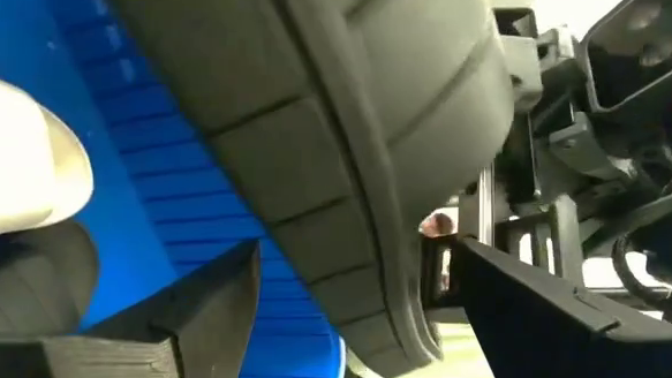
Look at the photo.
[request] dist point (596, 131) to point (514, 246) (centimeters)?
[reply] 5.9 centimetres.
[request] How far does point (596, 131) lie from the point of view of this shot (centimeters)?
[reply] 15.5 centimetres.
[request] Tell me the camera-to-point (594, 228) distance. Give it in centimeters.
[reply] 16.4 centimetres.
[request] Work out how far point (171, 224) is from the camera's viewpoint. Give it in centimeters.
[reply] 46.8 centimetres.
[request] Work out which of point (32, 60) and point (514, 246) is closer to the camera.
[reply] Point (514, 246).
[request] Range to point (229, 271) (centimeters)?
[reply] 8.0 centimetres.
